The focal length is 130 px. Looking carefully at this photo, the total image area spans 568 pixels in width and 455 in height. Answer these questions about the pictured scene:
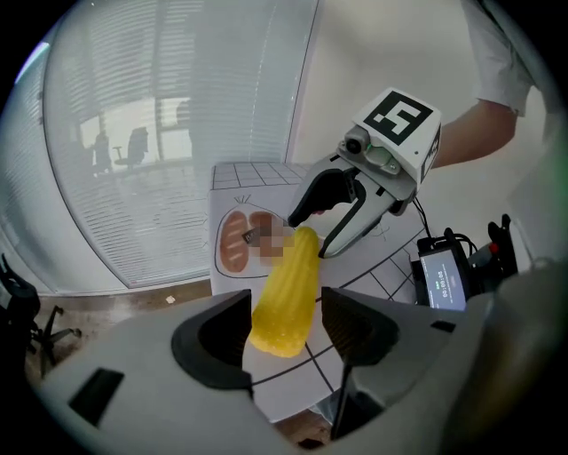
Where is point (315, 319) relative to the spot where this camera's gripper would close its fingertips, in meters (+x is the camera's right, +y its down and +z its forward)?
(0.025, 0.052, 0.020)

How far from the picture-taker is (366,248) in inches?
8.80

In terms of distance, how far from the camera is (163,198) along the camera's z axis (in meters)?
0.42

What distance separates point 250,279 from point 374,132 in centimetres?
20.6

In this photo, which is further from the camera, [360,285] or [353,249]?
[353,249]

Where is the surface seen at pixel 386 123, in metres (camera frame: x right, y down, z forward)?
(0.098, -0.100, 0.092)

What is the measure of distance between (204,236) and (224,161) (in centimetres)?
38.3

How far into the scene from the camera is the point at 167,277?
0.65m

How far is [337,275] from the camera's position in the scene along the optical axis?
0.17 meters

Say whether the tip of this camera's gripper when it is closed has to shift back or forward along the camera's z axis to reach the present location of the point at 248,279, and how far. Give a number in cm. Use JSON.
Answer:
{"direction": "forward", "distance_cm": 4.0}

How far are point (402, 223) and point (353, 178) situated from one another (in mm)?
328

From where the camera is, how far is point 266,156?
52.4cm

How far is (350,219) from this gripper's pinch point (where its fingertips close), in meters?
0.08

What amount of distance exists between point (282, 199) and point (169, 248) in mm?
668

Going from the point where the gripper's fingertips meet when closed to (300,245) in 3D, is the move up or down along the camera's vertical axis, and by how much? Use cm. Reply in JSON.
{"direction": "up", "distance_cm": 3.2}

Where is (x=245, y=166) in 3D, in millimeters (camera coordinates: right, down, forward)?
(-147, -214, 452)

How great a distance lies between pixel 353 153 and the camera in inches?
4.92

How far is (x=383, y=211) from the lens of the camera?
0.11 metres

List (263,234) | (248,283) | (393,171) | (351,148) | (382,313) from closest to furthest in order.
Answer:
(382,313), (393,171), (351,148), (248,283), (263,234)

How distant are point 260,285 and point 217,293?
0.163ft

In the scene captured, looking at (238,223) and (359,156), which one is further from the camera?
(238,223)

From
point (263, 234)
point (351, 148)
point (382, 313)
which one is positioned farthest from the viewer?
point (263, 234)

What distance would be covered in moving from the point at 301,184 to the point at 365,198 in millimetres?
82

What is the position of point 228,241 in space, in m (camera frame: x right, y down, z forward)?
(-0.085, 0.023, 0.189)

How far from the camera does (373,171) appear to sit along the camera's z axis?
4.72 inches

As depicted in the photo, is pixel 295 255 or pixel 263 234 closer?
pixel 295 255

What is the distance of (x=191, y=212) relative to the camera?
51.6 cm
